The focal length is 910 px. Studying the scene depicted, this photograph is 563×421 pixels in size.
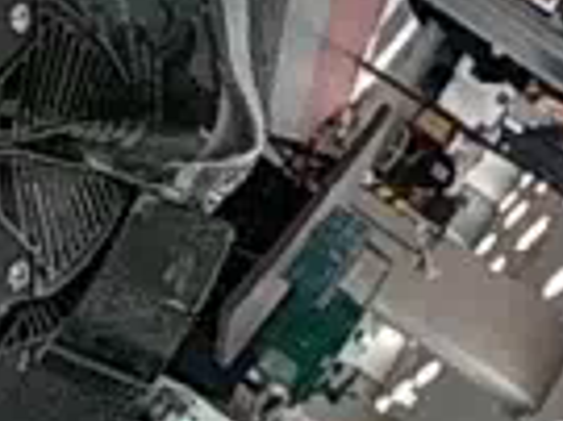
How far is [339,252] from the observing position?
2.922m

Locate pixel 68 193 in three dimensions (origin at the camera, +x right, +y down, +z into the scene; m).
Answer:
(-0.038, -0.003, 0.175)

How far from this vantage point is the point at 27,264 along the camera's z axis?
17.2cm

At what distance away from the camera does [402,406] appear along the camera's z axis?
9243 mm

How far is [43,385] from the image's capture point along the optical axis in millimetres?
231

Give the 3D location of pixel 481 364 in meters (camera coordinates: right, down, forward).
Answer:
(1.630, 1.246, 7.235)

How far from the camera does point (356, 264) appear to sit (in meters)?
3.209

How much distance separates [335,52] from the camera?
533.0 centimetres

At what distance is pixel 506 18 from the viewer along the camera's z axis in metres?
1.935

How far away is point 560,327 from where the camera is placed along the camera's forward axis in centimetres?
728.2

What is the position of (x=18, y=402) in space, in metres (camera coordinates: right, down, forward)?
(-0.062, 0.046, 0.233)

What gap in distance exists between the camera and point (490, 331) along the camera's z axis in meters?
7.333
